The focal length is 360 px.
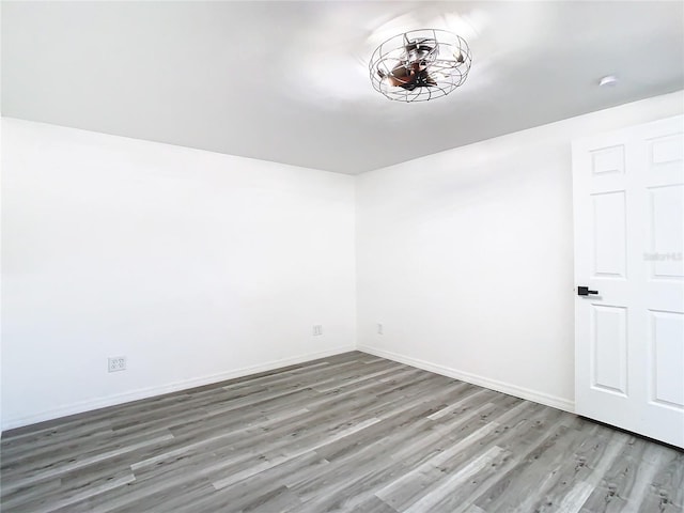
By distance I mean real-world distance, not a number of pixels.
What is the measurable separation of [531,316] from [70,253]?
12.8 ft

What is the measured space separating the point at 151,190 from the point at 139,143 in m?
0.43

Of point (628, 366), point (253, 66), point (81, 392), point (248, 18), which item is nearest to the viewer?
point (248, 18)

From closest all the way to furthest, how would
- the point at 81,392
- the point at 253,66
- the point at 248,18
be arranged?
the point at 248,18
the point at 253,66
the point at 81,392

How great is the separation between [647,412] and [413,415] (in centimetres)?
155

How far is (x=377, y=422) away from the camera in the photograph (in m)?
2.72

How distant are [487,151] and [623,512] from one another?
2799 millimetres

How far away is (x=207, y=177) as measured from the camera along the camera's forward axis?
364 centimetres

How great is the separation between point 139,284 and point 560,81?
3604 millimetres

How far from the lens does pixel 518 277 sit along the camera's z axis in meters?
3.19

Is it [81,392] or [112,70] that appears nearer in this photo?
[112,70]

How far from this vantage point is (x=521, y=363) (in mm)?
3166

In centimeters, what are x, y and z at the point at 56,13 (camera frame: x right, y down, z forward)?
(-126, -107, 158)

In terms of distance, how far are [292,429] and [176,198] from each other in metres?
2.34

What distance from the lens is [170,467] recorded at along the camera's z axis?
2152 millimetres

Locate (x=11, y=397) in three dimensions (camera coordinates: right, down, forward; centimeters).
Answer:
(-247, 105, 268)

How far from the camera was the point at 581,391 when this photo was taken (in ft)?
8.84

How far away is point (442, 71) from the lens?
6.58 ft

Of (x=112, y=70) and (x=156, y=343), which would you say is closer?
(x=112, y=70)

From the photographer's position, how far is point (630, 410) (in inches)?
97.0

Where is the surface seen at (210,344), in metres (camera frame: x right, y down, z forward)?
(-1.33, 0.89, 3.61)

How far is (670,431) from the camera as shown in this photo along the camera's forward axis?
229 cm
